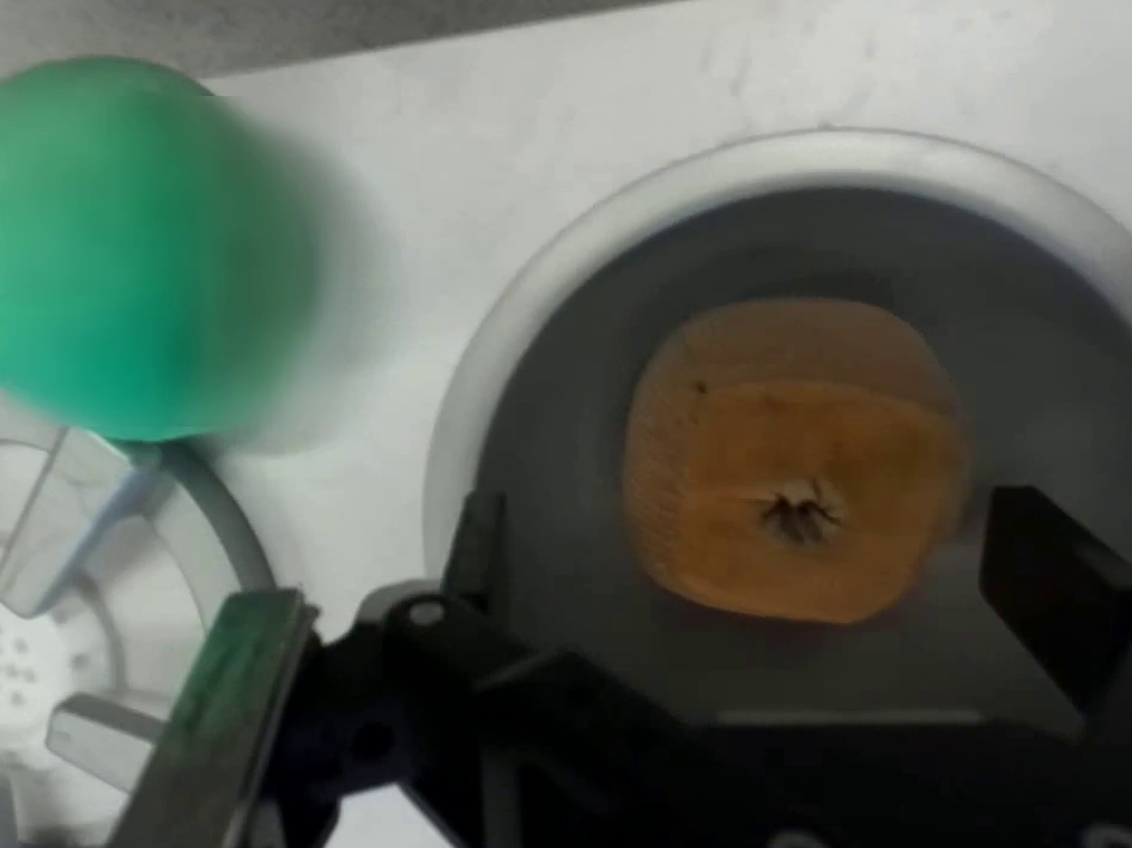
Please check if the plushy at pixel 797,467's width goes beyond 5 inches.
no
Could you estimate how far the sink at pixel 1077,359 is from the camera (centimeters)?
16.9 centimeters
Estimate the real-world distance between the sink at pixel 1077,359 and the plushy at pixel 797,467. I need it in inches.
2.3 inches
